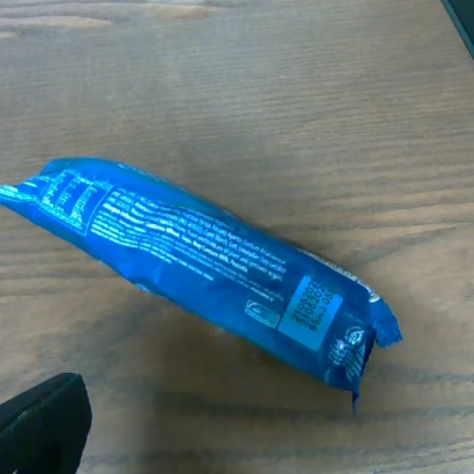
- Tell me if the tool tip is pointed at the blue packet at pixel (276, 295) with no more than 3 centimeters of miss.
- yes
